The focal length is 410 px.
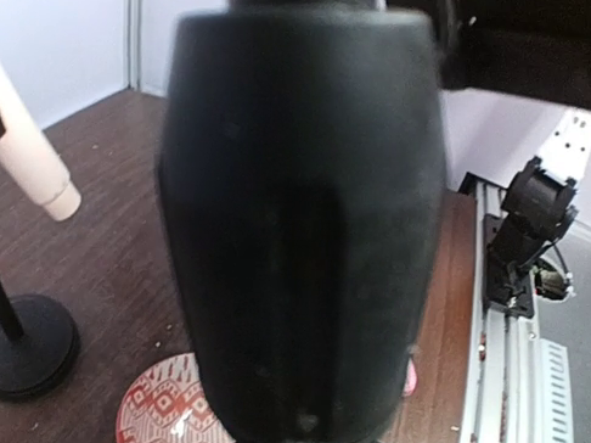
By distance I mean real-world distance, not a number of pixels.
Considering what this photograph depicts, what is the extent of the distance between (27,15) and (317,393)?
0.724 metres

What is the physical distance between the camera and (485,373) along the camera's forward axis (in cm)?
35.9

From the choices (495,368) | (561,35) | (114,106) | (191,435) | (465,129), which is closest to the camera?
(561,35)

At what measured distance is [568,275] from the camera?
1.600 ft

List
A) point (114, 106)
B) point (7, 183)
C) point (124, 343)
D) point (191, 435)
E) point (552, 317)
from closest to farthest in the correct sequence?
point (191, 435) → point (124, 343) → point (552, 317) → point (7, 183) → point (114, 106)

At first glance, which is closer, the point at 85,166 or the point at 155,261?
the point at 155,261

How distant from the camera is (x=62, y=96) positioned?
65.3cm

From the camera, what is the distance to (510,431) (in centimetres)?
30.7

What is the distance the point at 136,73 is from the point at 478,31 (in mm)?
851

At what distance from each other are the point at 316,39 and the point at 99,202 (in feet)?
1.666

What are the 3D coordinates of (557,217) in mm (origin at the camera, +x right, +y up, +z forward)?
(287, 6, 387)

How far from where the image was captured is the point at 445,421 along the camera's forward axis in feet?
1.028

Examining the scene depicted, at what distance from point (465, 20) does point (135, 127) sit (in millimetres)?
636

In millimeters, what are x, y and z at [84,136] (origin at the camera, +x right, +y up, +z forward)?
(-343, 139, 600)

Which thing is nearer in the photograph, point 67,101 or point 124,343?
point 124,343

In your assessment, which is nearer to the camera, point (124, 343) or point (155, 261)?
point (124, 343)

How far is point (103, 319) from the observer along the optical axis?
0.345m

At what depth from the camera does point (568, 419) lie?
0.317 meters

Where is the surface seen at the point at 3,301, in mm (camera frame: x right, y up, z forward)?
(-229, -60, 261)

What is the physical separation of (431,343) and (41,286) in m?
0.398

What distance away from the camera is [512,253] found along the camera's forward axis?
1.525 feet

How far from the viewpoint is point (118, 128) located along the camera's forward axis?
25.03 inches

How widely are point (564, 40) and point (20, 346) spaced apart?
1.298ft
